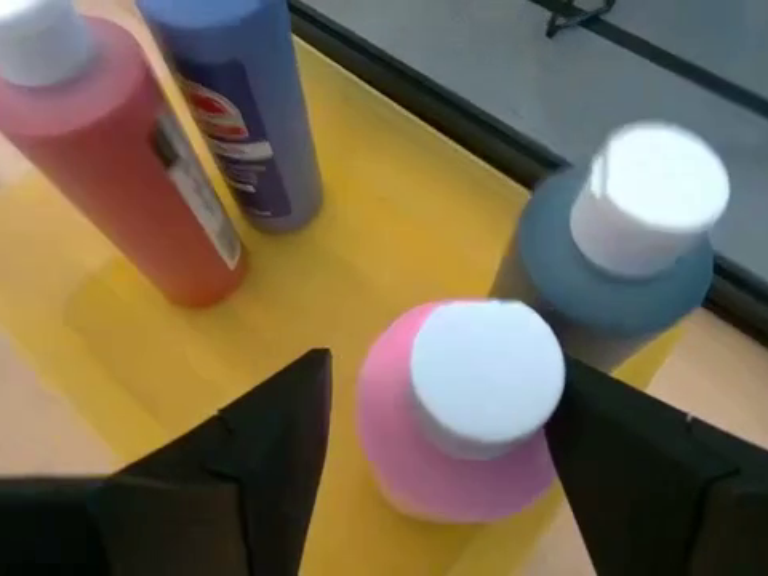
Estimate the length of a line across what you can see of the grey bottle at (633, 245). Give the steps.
Actual size ≈ 4.7 cm
Edges: (533, 195), (709, 283)
Apparent size = √((709 − 533)² + (283 − 195)²) = 197 px
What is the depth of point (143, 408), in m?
0.250
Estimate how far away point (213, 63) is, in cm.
17.8
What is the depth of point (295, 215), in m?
0.272
